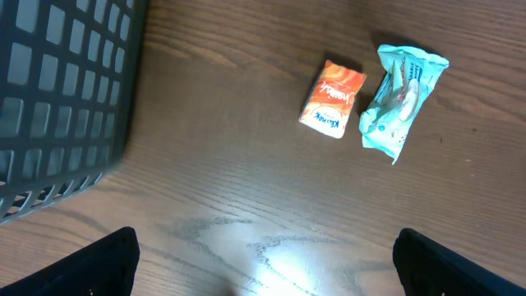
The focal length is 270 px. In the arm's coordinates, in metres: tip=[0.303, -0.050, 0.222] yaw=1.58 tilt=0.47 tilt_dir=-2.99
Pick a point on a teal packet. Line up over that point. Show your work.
Teal packet: pixel (413, 67)
Where the gripper would land: (277, 177)
Error right in the picture ≈ 0.138 m
Error up in the picture ≈ 0.119 m
Picture right, in the arm's axes = (cos(yaw), sin(yaw)) = (cos(1.58), sin(1.58)) = (-0.009, 1.000)
Picture up, in the arm's axes = (-sin(yaw), cos(yaw)) = (-1.000, -0.009)
Move = error right × picture right + error up × picture up = 0.138 × (-0.009, 1.000) + 0.119 × (-1.000, -0.009) = (-0.120, 0.137) m
New position = tip + move = (0.303, -0.050) + (-0.120, 0.137) = (0.183, 0.087) m
Distance to move = √((-0.120)² + 0.137²) = 0.182 m
Lined up before moving (within 0.02 m)? 0.182 ≥ 0.02, so no
